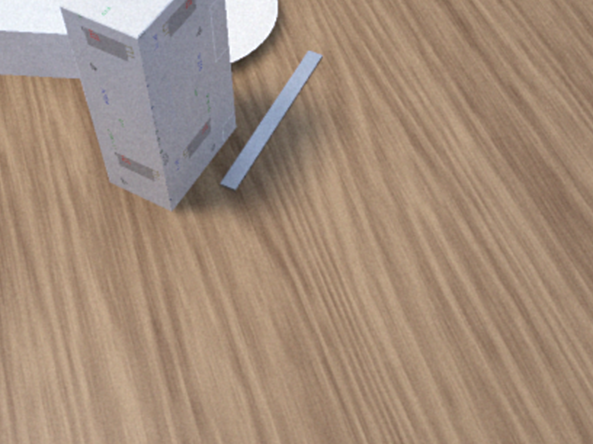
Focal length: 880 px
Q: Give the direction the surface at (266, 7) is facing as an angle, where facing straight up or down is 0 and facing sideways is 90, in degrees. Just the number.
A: 30
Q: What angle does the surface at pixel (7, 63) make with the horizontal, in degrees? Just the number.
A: 90
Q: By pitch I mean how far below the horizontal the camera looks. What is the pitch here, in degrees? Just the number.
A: 57
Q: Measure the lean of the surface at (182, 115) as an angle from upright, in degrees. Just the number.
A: 0
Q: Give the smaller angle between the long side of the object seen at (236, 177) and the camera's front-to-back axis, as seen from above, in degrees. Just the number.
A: 26
